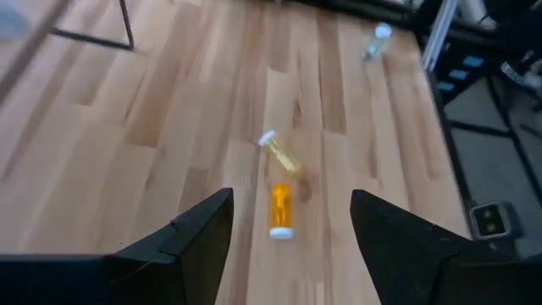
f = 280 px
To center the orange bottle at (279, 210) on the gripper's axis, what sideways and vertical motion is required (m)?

In the end effector's frame, pointing the fingers straight at the orange bottle at (279, 210) calls for a shift of 0.002 m left and 0.120 m down.

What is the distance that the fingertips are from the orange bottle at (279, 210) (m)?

From the end effector fingertips to the orange bottle at (279, 210) it is 0.225 m.

